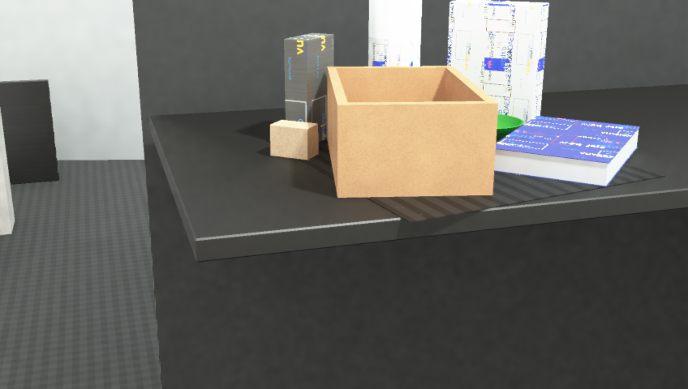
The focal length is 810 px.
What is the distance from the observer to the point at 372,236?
3.151 feet

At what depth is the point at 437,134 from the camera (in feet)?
3.33

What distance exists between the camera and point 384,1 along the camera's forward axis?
132.1 centimetres

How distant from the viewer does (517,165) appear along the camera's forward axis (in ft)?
3.72

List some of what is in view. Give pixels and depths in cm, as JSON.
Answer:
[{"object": "box", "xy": [294, 139], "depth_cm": 120.3}, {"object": "book", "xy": [566, 150], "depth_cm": 113.1}]

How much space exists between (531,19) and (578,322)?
0.97 m

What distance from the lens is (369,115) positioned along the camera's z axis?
100.4 cm

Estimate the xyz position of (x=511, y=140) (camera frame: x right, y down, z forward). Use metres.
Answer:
(0.244, -0.079, 1.184)

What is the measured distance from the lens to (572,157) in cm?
109.4

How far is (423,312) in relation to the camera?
1874 mm

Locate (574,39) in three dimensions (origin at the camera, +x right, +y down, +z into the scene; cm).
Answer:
(50.5, -34.1, 178.1)

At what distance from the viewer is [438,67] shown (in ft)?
4.20

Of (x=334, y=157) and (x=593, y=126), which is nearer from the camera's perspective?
(x=334, y=157)

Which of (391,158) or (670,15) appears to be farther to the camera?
(670,15)

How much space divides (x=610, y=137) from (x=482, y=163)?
283 mm

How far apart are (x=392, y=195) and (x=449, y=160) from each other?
84 mm

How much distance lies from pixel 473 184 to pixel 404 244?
77.7 cm

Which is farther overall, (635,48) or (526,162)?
(635,48)
